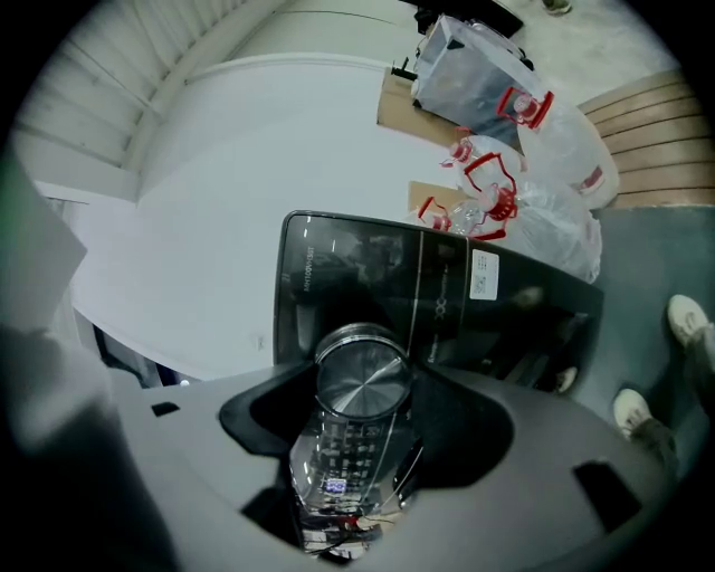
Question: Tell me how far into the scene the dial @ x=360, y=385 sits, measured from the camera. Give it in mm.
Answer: 94

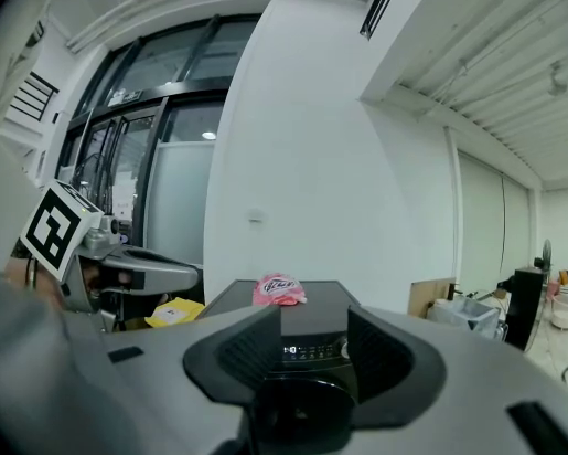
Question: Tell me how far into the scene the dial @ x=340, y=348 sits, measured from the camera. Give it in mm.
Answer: 419

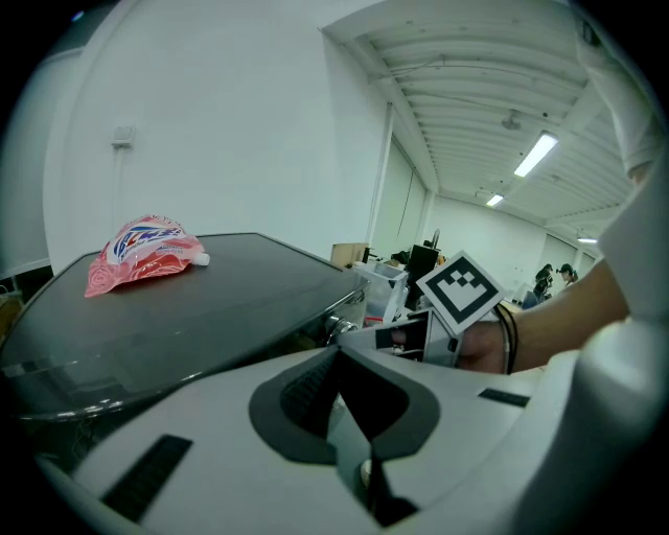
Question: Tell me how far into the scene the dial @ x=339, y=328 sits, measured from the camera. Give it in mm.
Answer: 194

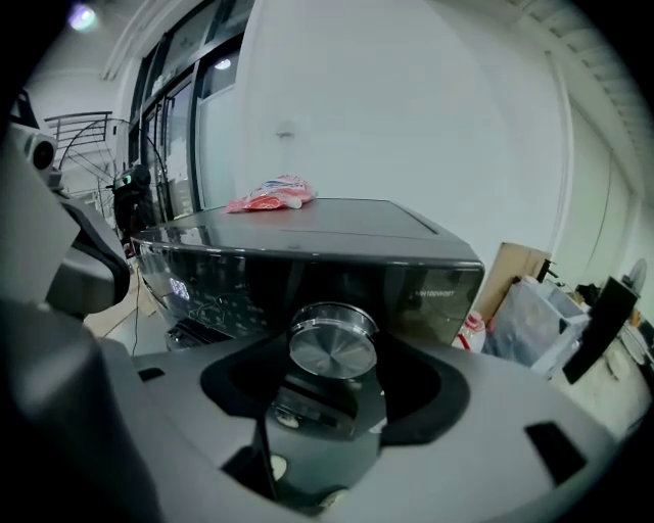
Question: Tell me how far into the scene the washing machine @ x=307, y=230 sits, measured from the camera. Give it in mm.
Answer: 129

